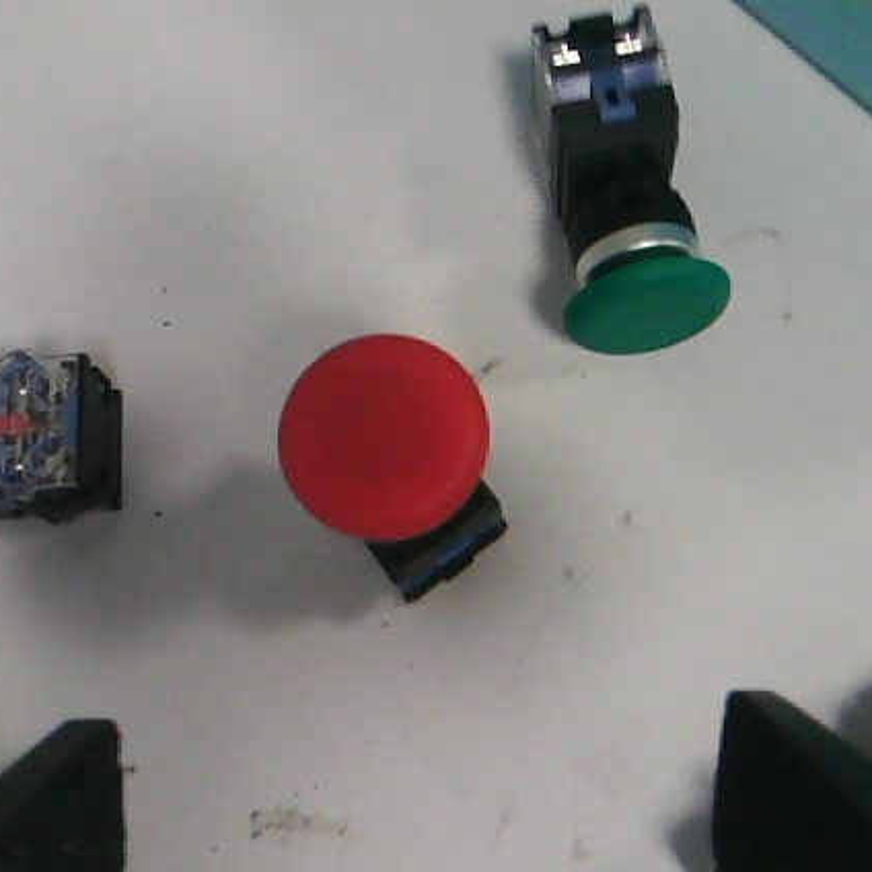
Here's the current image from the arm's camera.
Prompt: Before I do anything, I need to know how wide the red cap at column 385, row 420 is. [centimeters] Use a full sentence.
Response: The real-world width of the red cap at column 385, row 420 is close to 3.7 centimeters.

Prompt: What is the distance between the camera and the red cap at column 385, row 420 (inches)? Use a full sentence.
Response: Relative to the camera, the red cap at column 385, row 420 sits at a depth of 7.1 inches.

